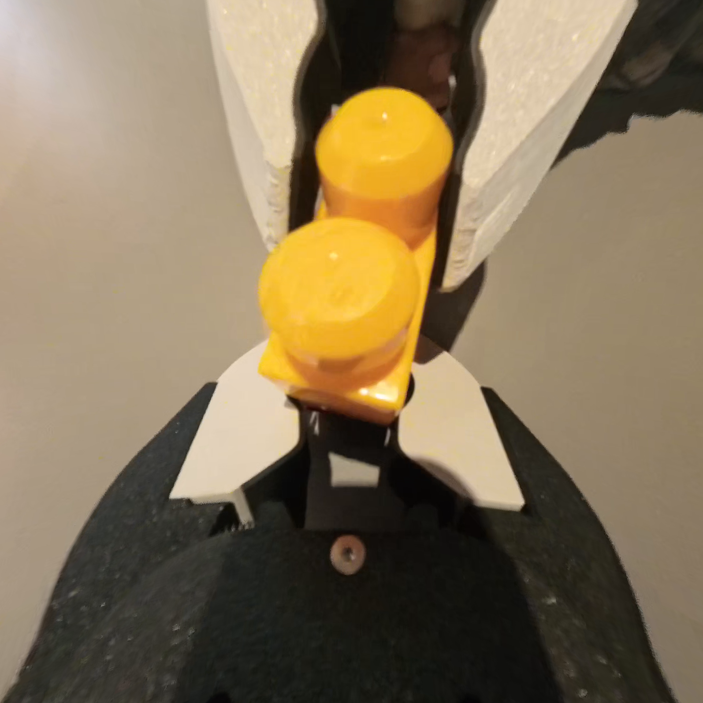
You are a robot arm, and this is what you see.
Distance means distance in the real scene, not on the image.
Pixel (158,684) and pixel (252,242) sit about 170 mm from each other.
Of pixel (3,345) and pixel (252,160), the camera is closer to pixel (252,160).
The estimated depth of pixel (593,125) from the camera is 181 mm.
